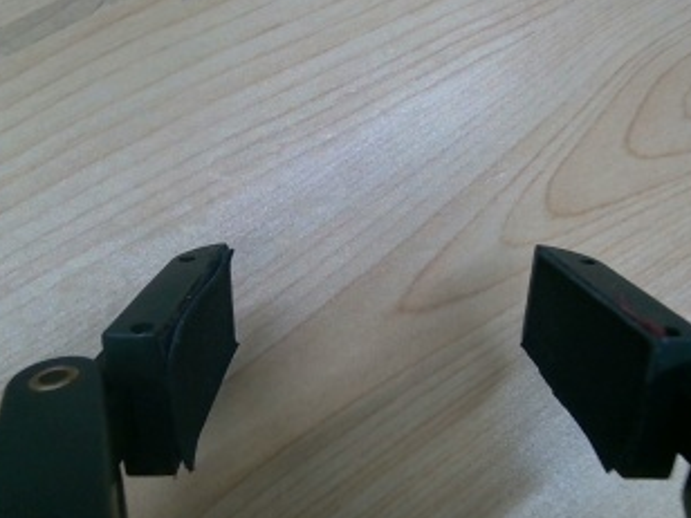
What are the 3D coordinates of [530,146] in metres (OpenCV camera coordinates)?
(0.049, -0.030, 0.130)

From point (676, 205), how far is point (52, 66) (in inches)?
6.71

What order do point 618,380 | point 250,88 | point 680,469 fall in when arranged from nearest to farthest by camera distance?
point 618,380 < point 680,469 < point 250,88

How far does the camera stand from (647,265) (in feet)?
0.401

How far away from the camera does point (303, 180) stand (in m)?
0.124

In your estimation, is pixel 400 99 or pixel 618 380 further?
pixel 400 99

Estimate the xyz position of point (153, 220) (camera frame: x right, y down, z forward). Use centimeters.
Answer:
(-4.7, -0.9, 11.9)

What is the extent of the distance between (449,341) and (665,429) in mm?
51

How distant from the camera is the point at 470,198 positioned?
0.409 feet

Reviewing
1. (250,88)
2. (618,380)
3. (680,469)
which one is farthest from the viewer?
(250,88)

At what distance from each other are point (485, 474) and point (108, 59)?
0.465 ft

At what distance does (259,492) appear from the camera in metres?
0.103

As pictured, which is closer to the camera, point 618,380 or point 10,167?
point 618,380

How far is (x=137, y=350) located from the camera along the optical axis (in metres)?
0.064

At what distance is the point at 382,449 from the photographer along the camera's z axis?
107mm

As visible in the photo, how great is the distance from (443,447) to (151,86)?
0.384ft

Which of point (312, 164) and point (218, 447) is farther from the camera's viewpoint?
point (312, 164)

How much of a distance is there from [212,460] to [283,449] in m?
0.016

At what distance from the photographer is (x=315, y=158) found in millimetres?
126

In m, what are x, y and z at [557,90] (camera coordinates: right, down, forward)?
(0.059, -0.047, 0.136)

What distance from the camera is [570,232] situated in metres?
0.124

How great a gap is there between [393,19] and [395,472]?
0.120m

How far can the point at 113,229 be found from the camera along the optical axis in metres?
0.118
